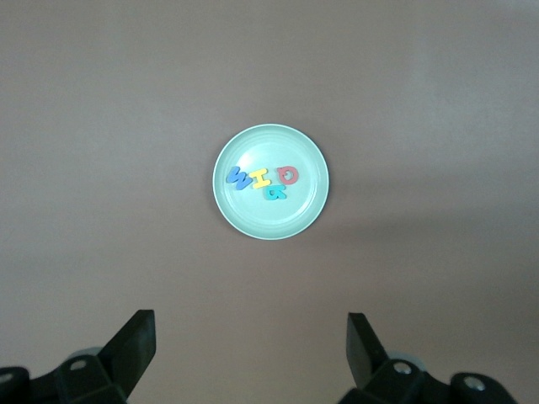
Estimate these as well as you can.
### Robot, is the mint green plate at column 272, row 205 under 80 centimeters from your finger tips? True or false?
true

